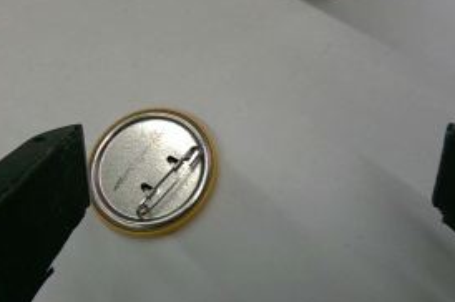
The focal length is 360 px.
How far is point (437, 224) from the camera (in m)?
0.107
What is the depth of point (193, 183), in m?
0.117
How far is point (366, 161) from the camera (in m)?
0.118
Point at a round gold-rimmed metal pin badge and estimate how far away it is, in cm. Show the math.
Position in the image: (153, 156)
Edges: (152, 110), (152, 234)
Size in pixels = 234 - 110 = 124 px
Actual size: about 4.3 cm
Distance from the camera = focal length * actual size / size in pixels = 360 * 4.3 / 124 = 12.5 cm
